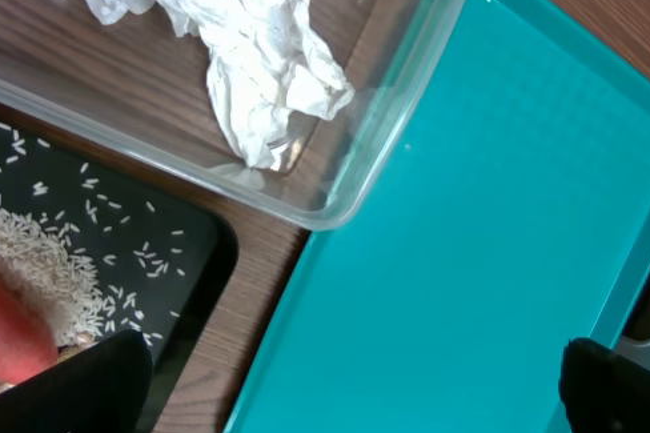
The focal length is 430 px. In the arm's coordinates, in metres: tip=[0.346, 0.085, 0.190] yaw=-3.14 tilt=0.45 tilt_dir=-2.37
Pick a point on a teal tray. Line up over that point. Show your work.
Teal tray: at (486, 261)
Spot straight below the gripper: (255, 208)
Error right in the image ≈ 0.179 m
Error up in the image ≈ -0.051 m
Image right, in the arm's axes = (cos(yaw), sin(yaw)) = (cos(-3.14), sin(-3.14)) = (-1.000, -0.002)
Image up, in the arm's axes = (-sin(yaw), cos(yaw)) = (0.002, -1.000)
Move = error right × image right + error up × image up = 0.179 × (-1.000, -0.002) + (-0.051) × (0.002, -1.000) = (-0.179, 0.051) m
Target = tip + move = (0.346, 0.085) + (-0.179, 0.051) = (0.167, 0.136) m
Length of the move = √((-0.179)² + 0.051²) = 0.186 m
Lined up already (within 0.02 m)? 0.186 ≥ 0.02, so no
